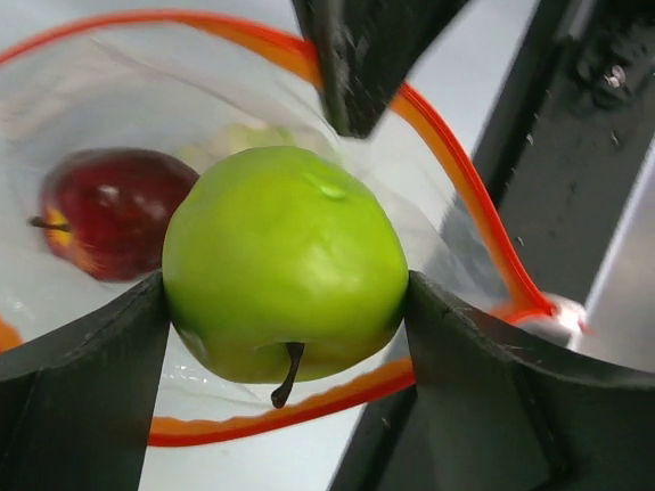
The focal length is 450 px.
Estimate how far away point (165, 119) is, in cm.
33.5
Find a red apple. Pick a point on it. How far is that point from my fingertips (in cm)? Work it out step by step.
Where the fingertips would meet: pixel (289, 276), depth ≈ 14.9 cm
Red apple: pixel (108, 211), depth ≈ 21.2 cm
Forward = object depth - fingertip depth = 21.2 - 14.9 = 6.3 cm
Right of the fingertips ≈ -8.7 cm
Down from the fingertips ≈ -2.3 cm
Distance = √(forward² + right² + down²) = √(6.3² + (-8.7)² + (-2.3)²) = 11.0 cm
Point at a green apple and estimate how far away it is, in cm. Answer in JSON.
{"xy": [284, 240], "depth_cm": 11.4}
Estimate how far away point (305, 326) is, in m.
0.115
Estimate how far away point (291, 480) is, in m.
0.366
